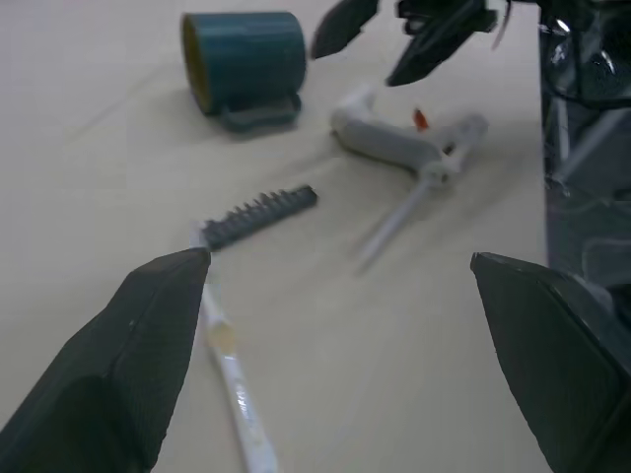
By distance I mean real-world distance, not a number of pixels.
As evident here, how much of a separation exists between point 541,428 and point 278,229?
0.237 m

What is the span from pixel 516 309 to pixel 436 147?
0.264 m

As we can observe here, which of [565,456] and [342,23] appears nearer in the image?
[565,456]

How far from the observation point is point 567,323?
0.213 ft

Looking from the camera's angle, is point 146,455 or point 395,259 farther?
point 395,259

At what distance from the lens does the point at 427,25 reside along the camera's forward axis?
0.849 feet

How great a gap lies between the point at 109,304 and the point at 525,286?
0.079 metres

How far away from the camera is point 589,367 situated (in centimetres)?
6.1

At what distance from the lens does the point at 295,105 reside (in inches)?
14.57

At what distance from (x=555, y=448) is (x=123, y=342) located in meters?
0.076

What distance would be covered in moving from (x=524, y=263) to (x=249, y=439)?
0.171m

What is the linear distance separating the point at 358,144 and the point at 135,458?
313 millimetres

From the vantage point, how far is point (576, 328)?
6.3 centimetres

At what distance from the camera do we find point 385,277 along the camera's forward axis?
276 millimetres

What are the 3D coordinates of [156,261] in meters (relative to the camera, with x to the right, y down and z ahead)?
(-0.035, 0.005, 0.085)

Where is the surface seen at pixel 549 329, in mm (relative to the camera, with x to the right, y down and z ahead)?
(42, 17, 69)

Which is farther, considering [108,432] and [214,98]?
[214,98]

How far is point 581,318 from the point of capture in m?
0.063

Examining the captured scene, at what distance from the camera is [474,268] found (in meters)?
0.103

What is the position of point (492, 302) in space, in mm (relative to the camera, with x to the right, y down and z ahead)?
(43, 15, 93)

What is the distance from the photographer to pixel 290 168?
337mm
